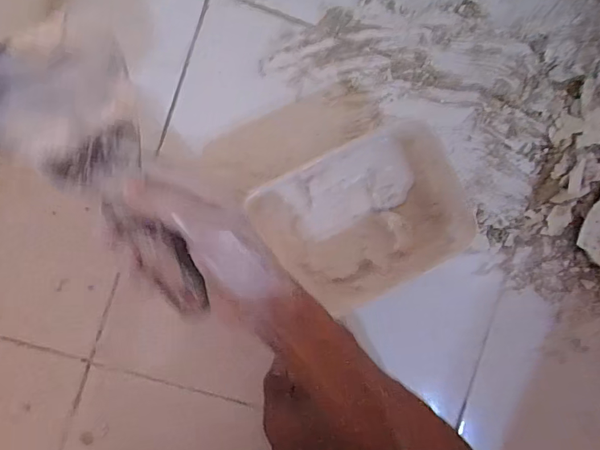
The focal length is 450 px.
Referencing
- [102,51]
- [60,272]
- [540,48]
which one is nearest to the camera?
[102,51]

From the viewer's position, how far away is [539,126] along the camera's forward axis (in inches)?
19.78

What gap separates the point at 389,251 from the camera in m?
0.447

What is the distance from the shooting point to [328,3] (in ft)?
1.560

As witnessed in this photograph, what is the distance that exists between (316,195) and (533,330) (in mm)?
294

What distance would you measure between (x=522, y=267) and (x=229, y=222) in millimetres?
375

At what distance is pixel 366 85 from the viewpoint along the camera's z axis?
1.580 feet

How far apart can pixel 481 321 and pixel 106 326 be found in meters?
0.408

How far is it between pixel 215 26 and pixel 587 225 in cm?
46.3

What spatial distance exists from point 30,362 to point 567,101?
645 millimetres

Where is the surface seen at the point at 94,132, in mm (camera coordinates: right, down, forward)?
(-127, -57, 281)

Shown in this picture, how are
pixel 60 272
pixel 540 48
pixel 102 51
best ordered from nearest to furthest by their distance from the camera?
pixel 102 51 < pixel 60 272 < pixel 540 48

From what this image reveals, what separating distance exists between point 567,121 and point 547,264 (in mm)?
163

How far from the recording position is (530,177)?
1.661 feet

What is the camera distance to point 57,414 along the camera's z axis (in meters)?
0.466

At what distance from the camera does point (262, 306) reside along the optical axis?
301mm

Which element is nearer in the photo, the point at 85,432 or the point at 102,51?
the point at 102,51

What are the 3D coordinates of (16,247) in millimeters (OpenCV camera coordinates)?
(-278, 22, 447)

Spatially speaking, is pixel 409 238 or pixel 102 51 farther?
pixel 409 238

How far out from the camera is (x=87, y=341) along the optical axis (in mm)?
464

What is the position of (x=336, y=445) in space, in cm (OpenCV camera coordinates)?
(3.2, 19.3, 39.1)

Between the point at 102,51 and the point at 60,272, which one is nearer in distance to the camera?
the point at 102,51

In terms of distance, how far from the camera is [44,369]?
462mm
